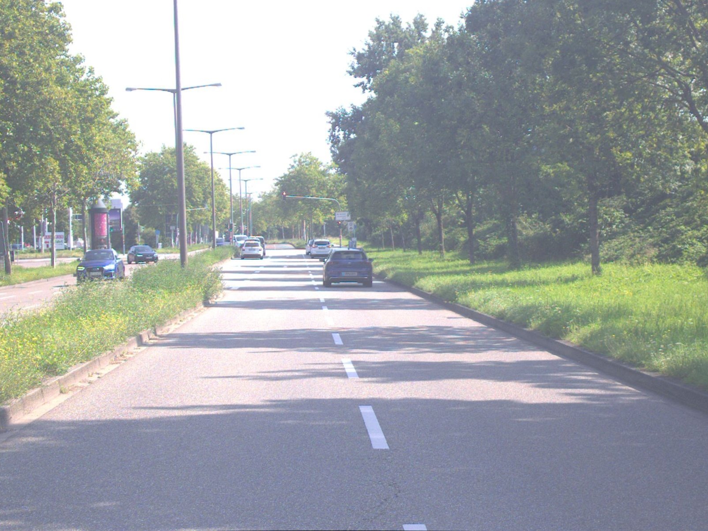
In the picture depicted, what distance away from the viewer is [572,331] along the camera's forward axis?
73.3 feet

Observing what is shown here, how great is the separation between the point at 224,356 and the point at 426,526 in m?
12.4

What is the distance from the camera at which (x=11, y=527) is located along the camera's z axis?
8.30 m

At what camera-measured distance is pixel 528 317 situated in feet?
87.9

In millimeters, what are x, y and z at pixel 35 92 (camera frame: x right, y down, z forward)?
(-13437, -7238, 63692)

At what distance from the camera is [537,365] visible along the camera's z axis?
19152mm

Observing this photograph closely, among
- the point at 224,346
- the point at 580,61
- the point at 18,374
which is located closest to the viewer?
the point at 18,374

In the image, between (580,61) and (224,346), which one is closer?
(224,346)

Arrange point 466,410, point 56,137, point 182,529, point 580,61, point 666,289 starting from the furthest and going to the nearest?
point 56,137, point 666,289, point 580,61, point 466,410, point 182,529

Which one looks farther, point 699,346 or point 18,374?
point 699,346

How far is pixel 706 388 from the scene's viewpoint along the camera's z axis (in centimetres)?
1450

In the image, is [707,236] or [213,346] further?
[707,236]

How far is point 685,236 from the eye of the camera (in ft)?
150

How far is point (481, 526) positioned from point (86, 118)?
6126 centimetres

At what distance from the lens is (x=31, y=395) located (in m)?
13.4

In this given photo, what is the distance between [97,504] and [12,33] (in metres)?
56.0

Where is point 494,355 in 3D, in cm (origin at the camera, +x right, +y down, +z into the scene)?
(193, 122, 2085)

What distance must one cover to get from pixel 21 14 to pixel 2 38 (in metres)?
1.39

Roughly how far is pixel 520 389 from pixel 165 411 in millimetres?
4104

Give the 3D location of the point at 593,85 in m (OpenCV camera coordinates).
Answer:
(3.88, -2.90, 24.64)

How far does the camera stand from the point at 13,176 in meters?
71.8

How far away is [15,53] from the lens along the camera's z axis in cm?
6169

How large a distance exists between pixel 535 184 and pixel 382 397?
4040 cm
